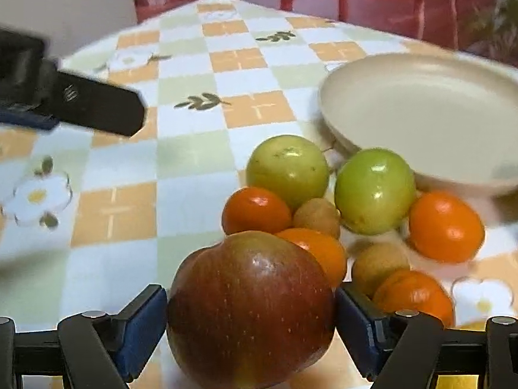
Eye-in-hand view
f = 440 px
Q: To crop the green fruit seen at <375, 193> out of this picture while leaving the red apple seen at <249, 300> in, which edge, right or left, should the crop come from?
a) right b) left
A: a
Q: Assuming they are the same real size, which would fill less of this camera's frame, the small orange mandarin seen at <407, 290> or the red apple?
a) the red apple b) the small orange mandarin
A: b
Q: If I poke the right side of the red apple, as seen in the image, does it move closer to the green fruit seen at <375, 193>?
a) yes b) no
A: b
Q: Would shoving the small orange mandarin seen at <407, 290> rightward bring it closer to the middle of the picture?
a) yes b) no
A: b
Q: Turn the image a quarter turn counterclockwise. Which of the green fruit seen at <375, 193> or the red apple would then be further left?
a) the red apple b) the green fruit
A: b
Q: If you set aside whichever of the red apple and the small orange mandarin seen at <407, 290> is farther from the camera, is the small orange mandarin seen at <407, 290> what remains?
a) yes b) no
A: b
